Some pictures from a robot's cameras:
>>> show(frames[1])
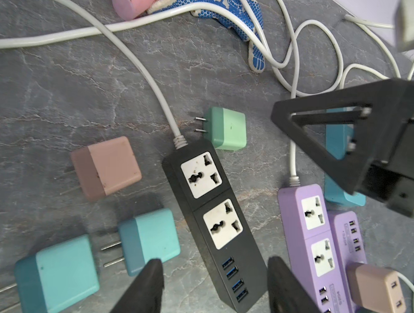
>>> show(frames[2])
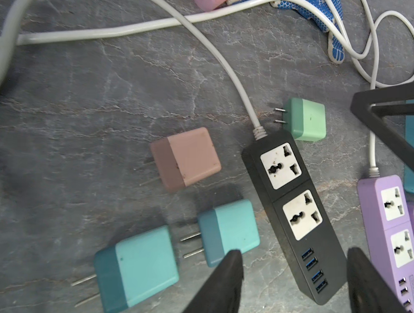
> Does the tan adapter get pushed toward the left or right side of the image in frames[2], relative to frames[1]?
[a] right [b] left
[a]
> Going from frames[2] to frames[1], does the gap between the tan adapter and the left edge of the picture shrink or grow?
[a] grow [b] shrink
[b]
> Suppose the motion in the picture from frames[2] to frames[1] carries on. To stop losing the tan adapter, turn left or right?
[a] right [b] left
[b]
